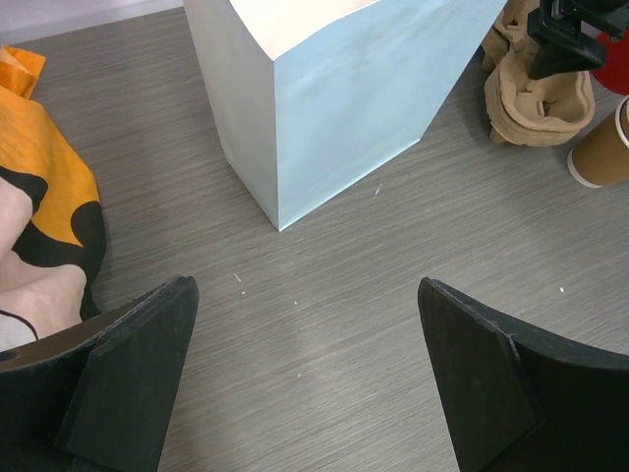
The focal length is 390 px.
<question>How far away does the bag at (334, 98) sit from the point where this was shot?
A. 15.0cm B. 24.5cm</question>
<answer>B</answer>
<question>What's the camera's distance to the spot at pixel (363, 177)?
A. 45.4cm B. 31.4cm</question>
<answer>A</answer>
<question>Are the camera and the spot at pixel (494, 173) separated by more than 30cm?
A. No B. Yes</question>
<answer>B</answer>
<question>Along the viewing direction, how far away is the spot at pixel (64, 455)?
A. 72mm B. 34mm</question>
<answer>A</answer>
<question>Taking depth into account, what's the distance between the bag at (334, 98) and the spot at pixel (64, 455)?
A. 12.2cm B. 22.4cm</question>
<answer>B</answer>
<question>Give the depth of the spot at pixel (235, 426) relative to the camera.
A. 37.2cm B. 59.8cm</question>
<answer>A</answer>
